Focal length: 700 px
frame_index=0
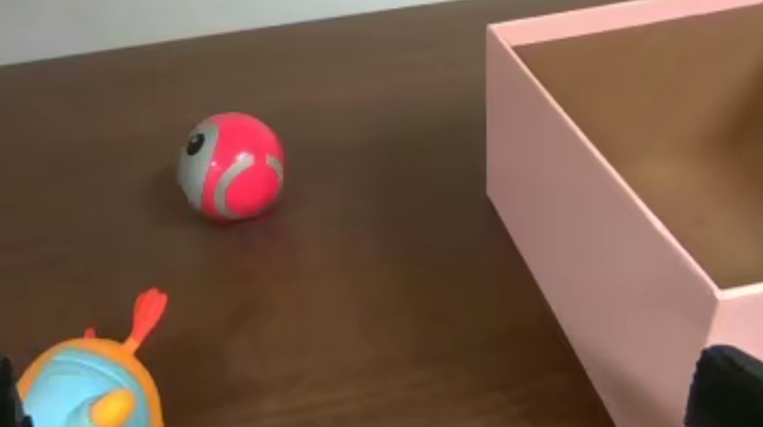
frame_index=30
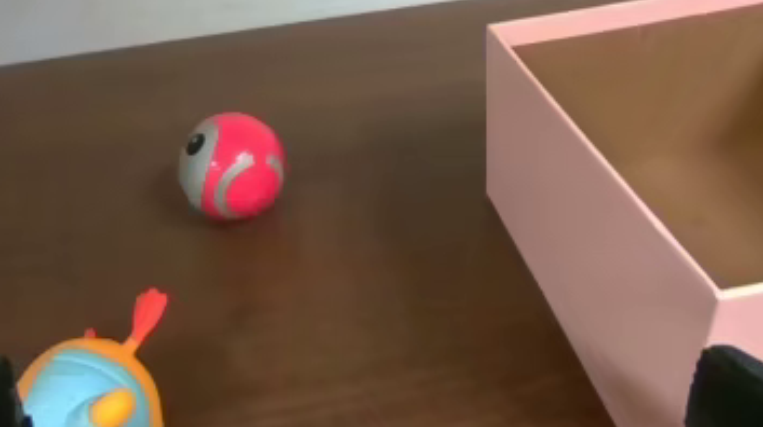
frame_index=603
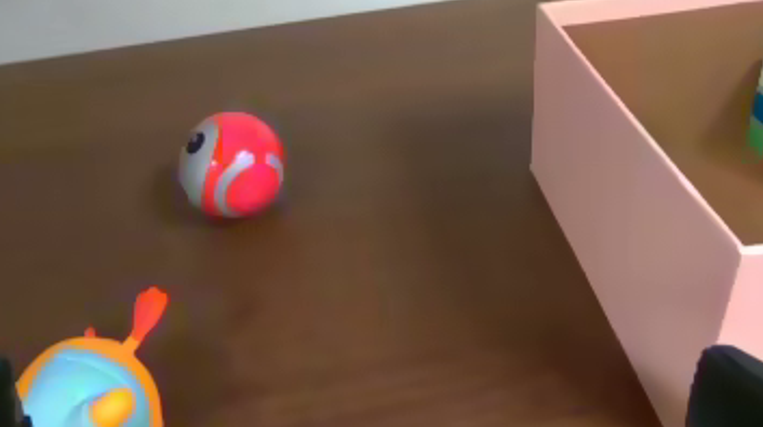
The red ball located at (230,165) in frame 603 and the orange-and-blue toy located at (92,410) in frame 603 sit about 6.1 inches from each other.
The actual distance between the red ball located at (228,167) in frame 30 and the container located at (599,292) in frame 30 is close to 7.9 inches.
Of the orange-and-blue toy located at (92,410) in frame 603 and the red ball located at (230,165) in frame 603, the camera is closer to the orange-and-blue toy.
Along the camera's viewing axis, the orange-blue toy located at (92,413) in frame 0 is 9.7 inches out.
